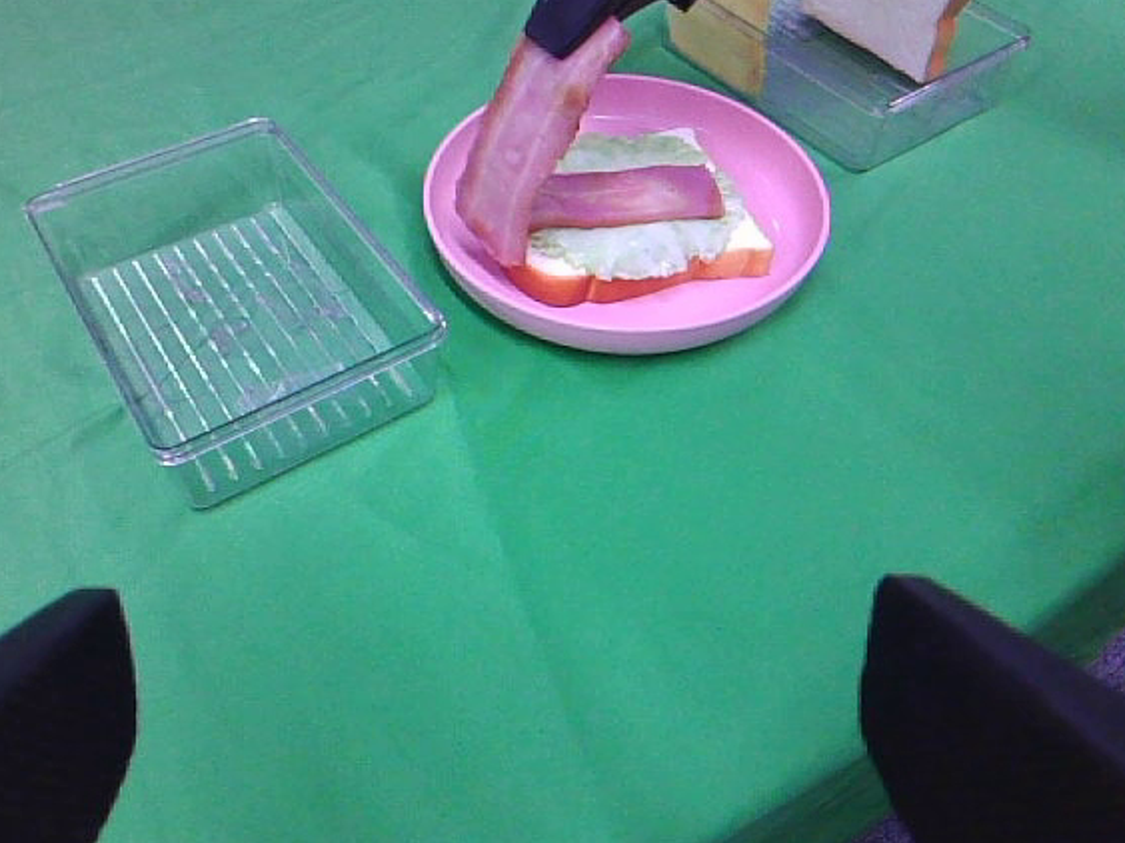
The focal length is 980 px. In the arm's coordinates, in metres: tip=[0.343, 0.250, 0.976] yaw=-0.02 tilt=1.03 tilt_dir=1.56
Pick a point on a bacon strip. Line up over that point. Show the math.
Bacon strip: at (532, 116)
Going straight down, the gripper lands: below the image
Gap right in the image ≈ 0.020 m
Gap up in the image ≈ 0.316 m
Image right, in the arm's axes = (cos(yaw), sin(yaw)) = (cos(-0.02), sin(-0.02)) = (1.000, -0.020)
Image up, in the arm's axes = (-sin(yaw), cos(yaw)) = (0.020, 1.000)
Move = gap right · image right + gap up · image up = 0.020 · (1.000, -0.020) + 0.316 · (0.020, 1.000) = (0.026, 0.316) m
Target = tip + move = (0.343, 0.250) + (0.026, 0.316) = (0.369, 0.566) m
Length of the move = √(0.026² + 0.316²) = 0.317 m
Lined up to begin with (within 0.02 m)? 0.317 ≥ 0.02, so no
